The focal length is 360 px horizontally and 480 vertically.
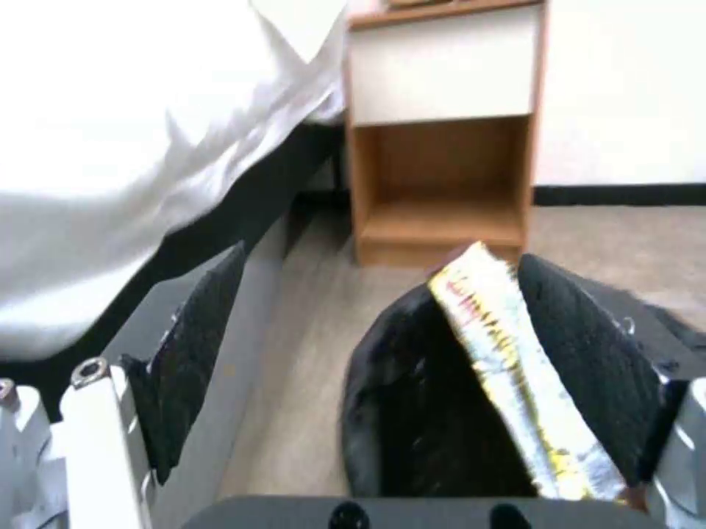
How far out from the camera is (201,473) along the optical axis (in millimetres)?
450

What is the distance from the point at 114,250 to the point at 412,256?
0.702m

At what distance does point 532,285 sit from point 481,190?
0.947m

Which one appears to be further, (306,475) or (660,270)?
(660,270)

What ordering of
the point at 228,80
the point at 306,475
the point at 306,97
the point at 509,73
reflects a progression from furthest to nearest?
the point at 509,73
the point at 306,97
the point at 306,475
the point at 228,80

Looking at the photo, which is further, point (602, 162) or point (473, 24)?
point (602, 162)

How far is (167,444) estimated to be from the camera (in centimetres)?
9.1

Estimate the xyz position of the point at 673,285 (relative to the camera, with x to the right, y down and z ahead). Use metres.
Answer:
(0.657, 0.034, 0.732)

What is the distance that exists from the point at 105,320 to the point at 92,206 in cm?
10.5

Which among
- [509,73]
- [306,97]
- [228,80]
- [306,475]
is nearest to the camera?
[228,80]

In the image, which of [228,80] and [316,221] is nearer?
[228,80]

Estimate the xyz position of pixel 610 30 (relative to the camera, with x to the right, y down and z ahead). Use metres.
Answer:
(0.647, -0.440, 0.898)

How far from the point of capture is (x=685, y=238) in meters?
0.848

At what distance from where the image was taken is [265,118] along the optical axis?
52.0 cm

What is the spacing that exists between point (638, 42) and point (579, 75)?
5.21 inches

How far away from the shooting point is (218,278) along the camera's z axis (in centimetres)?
12.0

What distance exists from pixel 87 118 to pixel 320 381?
0.493m

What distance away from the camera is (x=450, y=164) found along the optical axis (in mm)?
1083

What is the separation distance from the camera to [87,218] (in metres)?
0.235

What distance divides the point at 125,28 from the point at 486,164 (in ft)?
3.144

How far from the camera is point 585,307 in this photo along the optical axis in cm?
10.4

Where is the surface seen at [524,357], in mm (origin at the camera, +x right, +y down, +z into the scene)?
(142, 58, 295)

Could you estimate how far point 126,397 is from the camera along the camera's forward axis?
8.0 cm
